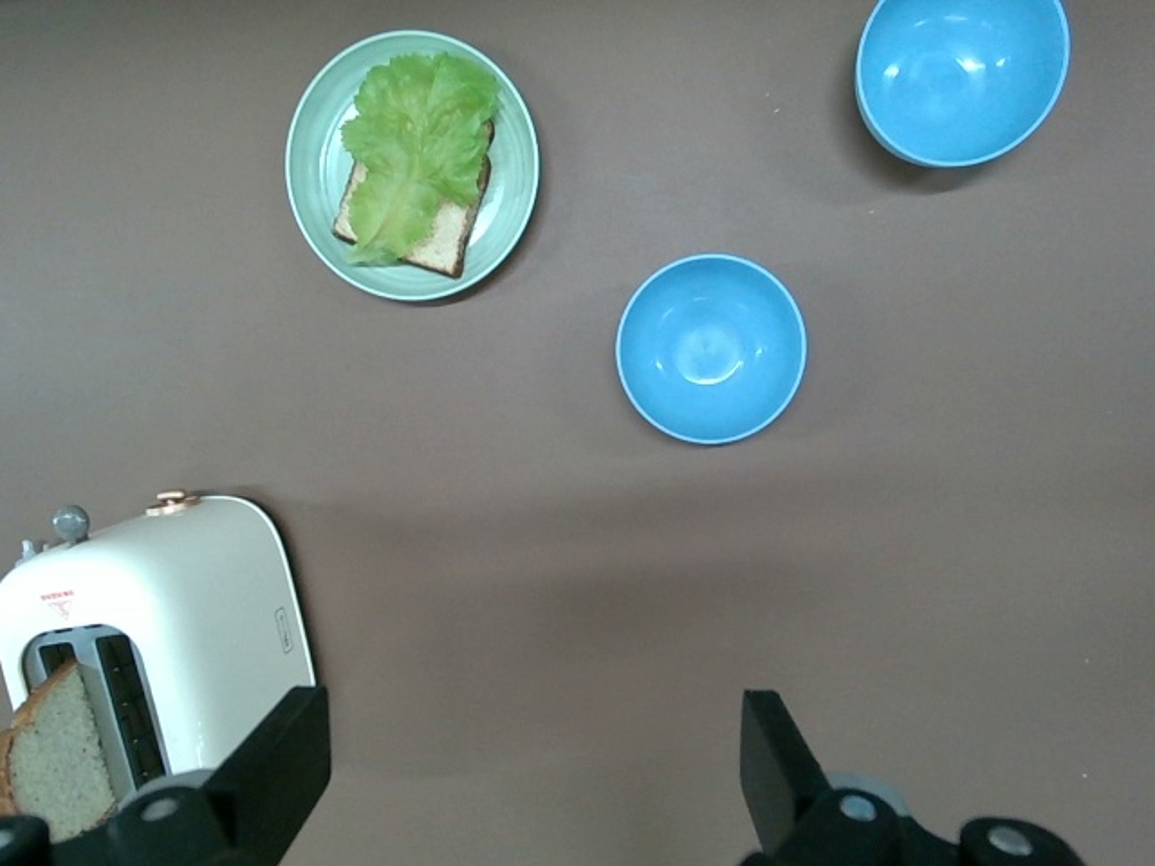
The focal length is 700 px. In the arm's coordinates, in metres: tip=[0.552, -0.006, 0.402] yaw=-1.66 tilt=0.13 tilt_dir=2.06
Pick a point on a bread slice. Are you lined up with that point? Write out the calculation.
Bread slice: pixel (64, 747)
Going straight down, the gripper lands at: (627, 436)
Offset right in the picture ≈ -0.352 m
Offset up in the picture ≈ -0.172 m
Picture right, in the arm's axes = (cos(yaw), sin(yaw)) = (cos(-1.66), sin(-1.66)) = (-0.089, -0.996)
Picture up, in the arm's axes = (-sin(yaw), cos(yaw)) = (0.996, -0.089)
Move = offset right × picture right + offset up × picture up = -0.352 × (-0.089, -0.996) + (-0.172) × (0.996, -0.089) = (-0.140, 0.366) m
Target = tip + move = (0.552, -0.006) + (-0.140, 0.366) = (0.412, 0.360) m
Distance to move = √((-0.140)² + 0.366²) = 0.392 m
Lined up (within 0.02 m)? 0.392 ≥ 0.02, so no
